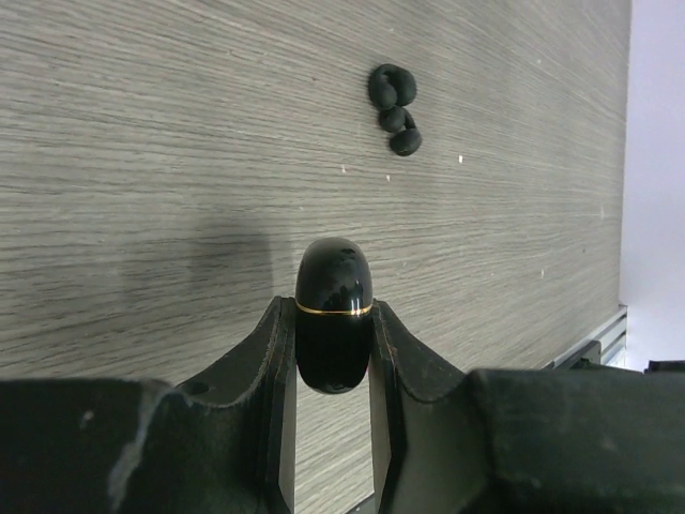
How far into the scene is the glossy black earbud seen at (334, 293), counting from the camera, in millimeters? 113
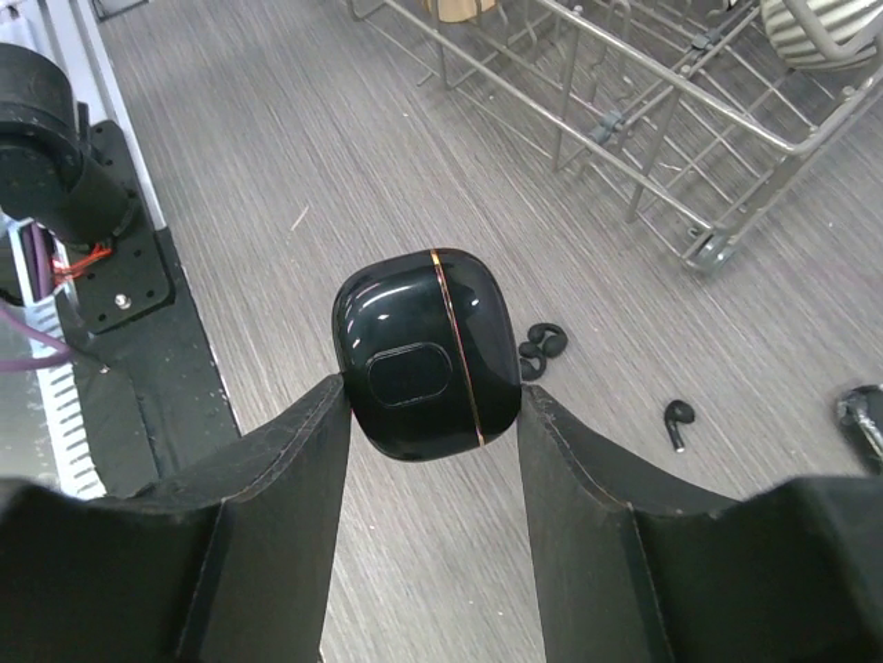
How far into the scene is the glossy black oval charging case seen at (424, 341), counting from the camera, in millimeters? 127
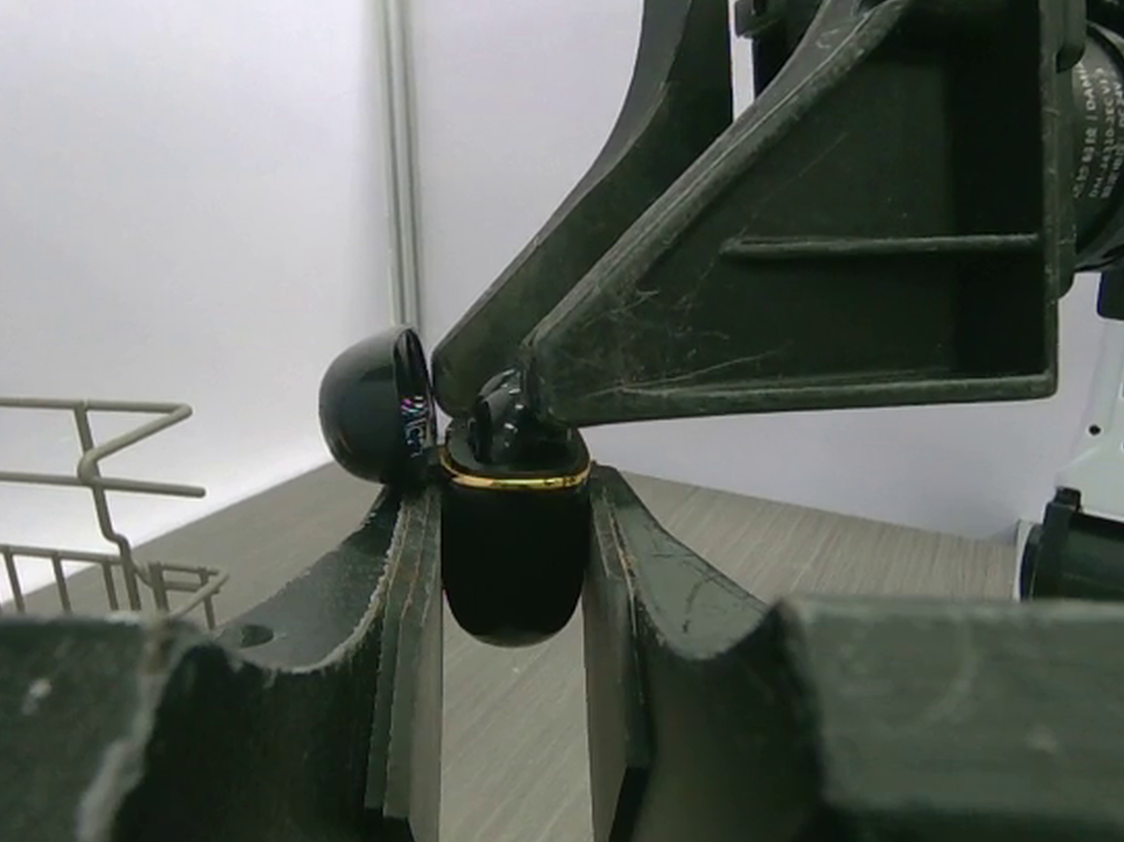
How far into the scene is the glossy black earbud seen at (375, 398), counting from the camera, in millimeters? 111
